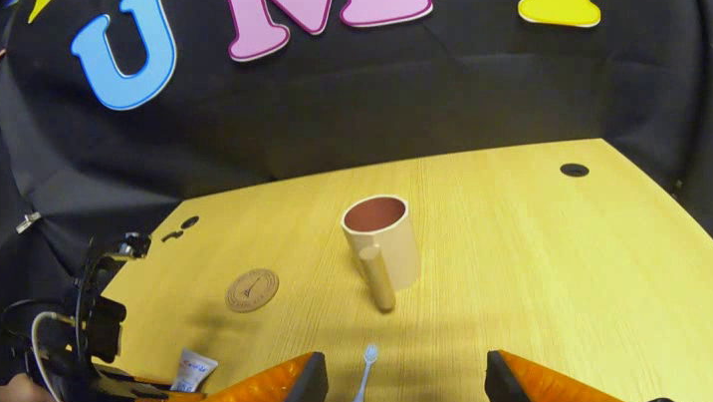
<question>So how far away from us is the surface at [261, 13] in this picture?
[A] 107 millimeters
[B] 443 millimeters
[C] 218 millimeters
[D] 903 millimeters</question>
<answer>[B] 443 millimeters</answer>
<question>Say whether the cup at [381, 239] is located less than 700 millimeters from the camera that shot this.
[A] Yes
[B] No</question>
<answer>[A] Yes</answer>
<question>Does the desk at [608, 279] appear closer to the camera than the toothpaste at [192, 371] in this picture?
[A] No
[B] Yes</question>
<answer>[B] Yes</answer>
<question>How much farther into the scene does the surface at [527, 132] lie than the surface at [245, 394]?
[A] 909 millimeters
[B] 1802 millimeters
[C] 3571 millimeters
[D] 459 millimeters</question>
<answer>[D] 459 millimeters</answer>
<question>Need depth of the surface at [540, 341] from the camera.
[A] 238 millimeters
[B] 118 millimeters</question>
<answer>[A] 238 millimeters</answer>
